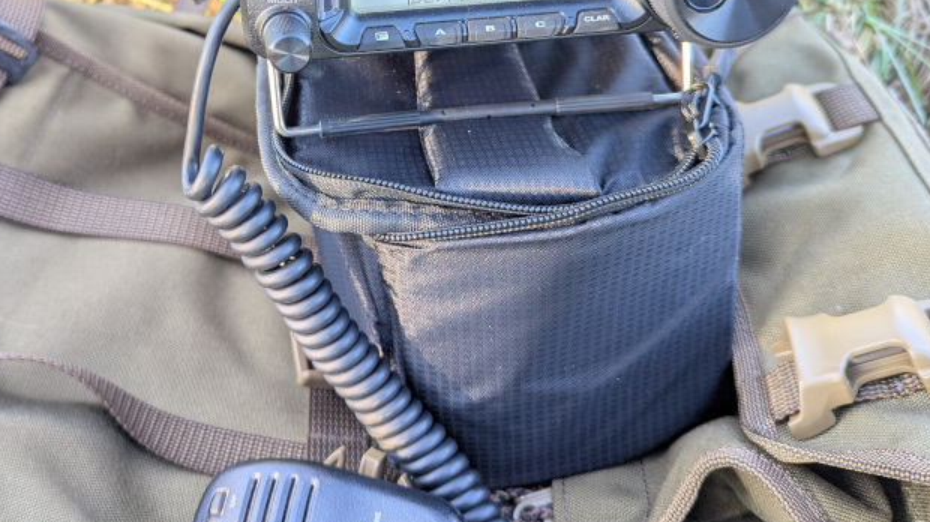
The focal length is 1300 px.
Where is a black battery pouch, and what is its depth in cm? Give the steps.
Location: (528, 243)
Edge pixels: (263, 63), (717, 387)
Span in the image = sqrt((717 - 263)**2 + (387 - 63)**2) = 558 px
Real span ~ 15.9 cm
Depth = focal length * real span / span in the image = 1300 * 15.9 / 558 = 37.0 cm
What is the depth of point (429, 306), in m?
0.363
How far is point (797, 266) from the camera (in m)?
0.418
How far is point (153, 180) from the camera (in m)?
0.498
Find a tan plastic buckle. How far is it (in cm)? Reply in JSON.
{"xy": [867, 356], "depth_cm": 36.8}
